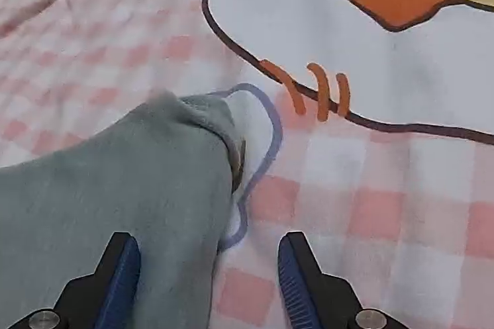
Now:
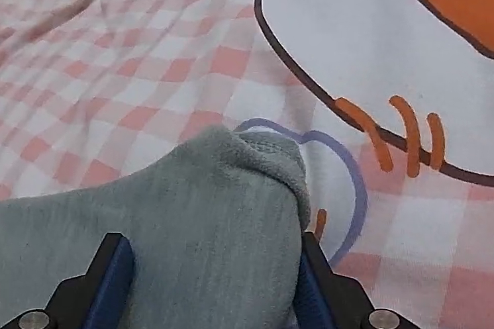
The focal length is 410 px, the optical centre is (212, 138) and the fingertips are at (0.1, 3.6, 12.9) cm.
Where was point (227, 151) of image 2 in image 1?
[171, 110]
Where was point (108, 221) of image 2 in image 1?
[83, 175]
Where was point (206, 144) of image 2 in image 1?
[155, 106]
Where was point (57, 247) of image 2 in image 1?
[42, 201]
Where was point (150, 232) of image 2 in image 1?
[110, 180]
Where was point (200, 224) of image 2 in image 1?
[149, 169]
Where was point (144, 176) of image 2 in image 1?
[111, 138]
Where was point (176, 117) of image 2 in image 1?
[136, 94]
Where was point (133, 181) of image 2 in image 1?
[96, 140]
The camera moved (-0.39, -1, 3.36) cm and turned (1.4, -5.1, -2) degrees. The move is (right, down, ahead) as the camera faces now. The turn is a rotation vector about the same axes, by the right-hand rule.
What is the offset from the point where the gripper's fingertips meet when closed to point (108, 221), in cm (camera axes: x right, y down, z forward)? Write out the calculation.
In image 1: (83, 175)
Lens distortion: small
With the camera's turn undone = (83, 175) rotated by (-1.4, 5.1, 2) degrees = (121, 180)
Shift in y = 180 − 221 = -41 px
Pixels from centre = 180 − 138 = 42 px
Depth = (focal length × move down − pixels from centre × move ahead) / shift = (410 × (-1) − 42 × 3.36) / (-41) = (-410 − 141.12) / (-41) = -551.12 / (-41) = 13.4 cm
Right of the camera = (x − centre x) × depth / focal length = (108 − 212) × 13.4 / 410 = -3.4 cm
Down from the camera = (y − centre y) × depth / focal length = (221 − 138) × 13.4 / 410 = 2.7 cm
From the fingertips = (right, down, depth) − fingertips = (-3.4, 2.7, 13.4) − (0.1, 3.6, 12.9) = (-3.5, -0.9, 0.5) cm
Would the fingertips close on that exact spot? maybe
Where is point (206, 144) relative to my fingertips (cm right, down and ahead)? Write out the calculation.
In image 1: (155, 106)
Lens distortion: small
With the camera's turn undone = (155, 106) rotated by (-1.4, 5.1, 2) degrees = (193, 115)
Shift in y = 115 − 144 = -29 px
Pixels from centre = 115 − 138 = -23 px
Depth = (focal length × move down − pixels from centre × move ahead) / shift = (410 × (-1) − (-23) × 3.36) / (-29) = (-410 − (-77.28)) / (-29) = -332.72 / (-29) = 11.5 cm
Right of the camera = (x − centre x) × depth / focal length = (206 − 212) × 11.5 / 410 = -0.2 cm
Down from the camera = (y − centre y) × depth / focal length = (144 − 138) × 11.5 / 410 = 0.2 cm
From the fingertips = (right, down, depth) − fingertips = (-0.2, 0.2, 11.5) − (0.1, 3.6, 12.9) = (-0.3, -3.4, -1.4) cm
Would the fingertips close on that exact spot? no
